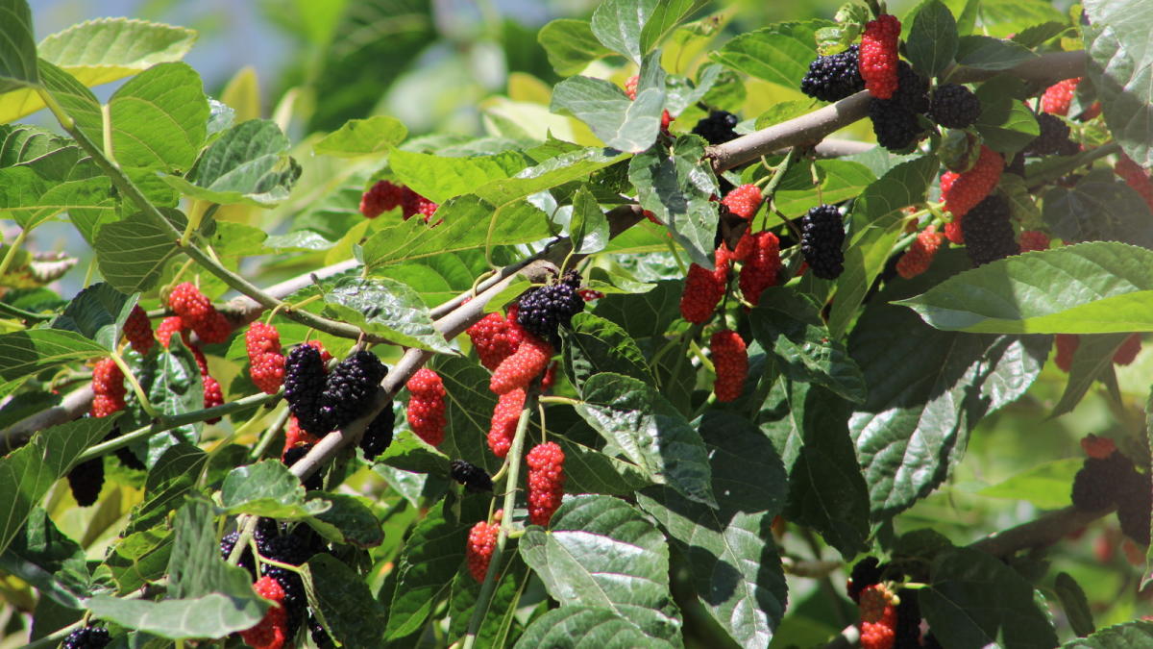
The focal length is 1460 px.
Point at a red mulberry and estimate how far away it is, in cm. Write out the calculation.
Position in the image: (544, 482)
Edge pixels: (541, 524), (549, 441)
Size in the image = sqrt((549 - 541)^2 + (524 - 441)^2) = 83 px
Real size ≈ 2.2 cm
Depth = focal length * real size / size in the image = 1460 * 2.2 / 83 = 38.7 cm
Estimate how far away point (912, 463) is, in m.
0.451
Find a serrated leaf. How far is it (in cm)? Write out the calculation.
Position in the image: (732, 532)
Edge pixels: (721, 413), (744, 644)
Size in the image = sqrt((744 - 721)^2 + (644 - 413)^2) = 232 px
Real size ≈ 6.6 cm
Depth = focal length * real size / size in the image = 1460 * 6.6 / 232 = 41.5 cm
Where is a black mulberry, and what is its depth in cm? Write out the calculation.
Position in the image: (823, 241)
Edge pixels: (819, 206), (826, 279)
Size in the image = sqrt((826 - 819)^2 + (279 - 206)^2) = 73 px
Real size ≈ 2.1 cm
Depth = focal length * real size / size in the image = 1460 * 2.1 / 73 = 42.0 cm
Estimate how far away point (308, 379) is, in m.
0.388
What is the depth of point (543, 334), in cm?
39.7
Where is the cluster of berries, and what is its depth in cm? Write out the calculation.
Position in the image: (396, 200)
Edge pixels: (361, 196), (439, 206)
Size in the image = sqrt((439 - 361)^2 + (206 - 196)^2) = 79 px
Real size ≈ 2.9 cm
Depth = focal length * real size / size in the image = 1460 * 2.9 / 79 = 53.6 cm
